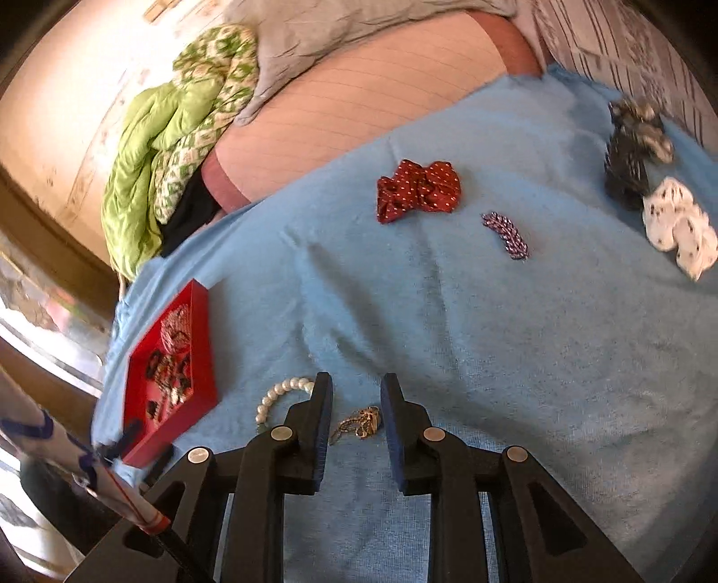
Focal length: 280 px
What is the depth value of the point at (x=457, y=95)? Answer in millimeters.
That's 373 mm.

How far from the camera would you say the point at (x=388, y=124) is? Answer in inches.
The depth is 17.0 in.

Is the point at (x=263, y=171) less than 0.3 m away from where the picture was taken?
No.

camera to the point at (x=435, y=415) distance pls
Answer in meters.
0.156 m from the camera.

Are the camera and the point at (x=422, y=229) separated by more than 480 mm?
No.

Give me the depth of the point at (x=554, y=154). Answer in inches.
Around 7.9 in.

